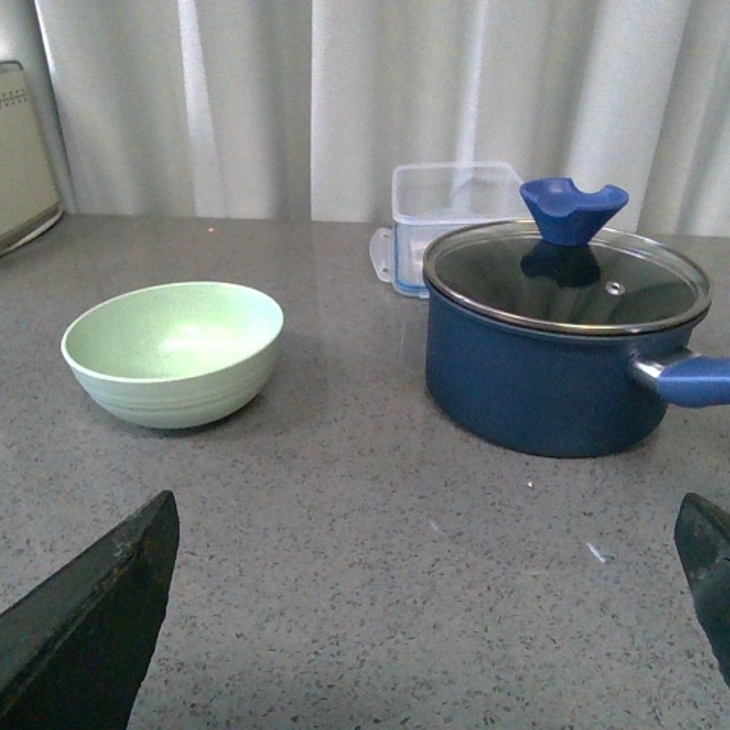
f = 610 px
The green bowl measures 0.122 meters across.
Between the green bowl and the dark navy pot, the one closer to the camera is the dark navy pot.
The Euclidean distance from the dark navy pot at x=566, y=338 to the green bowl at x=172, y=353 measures 0.269 meters.
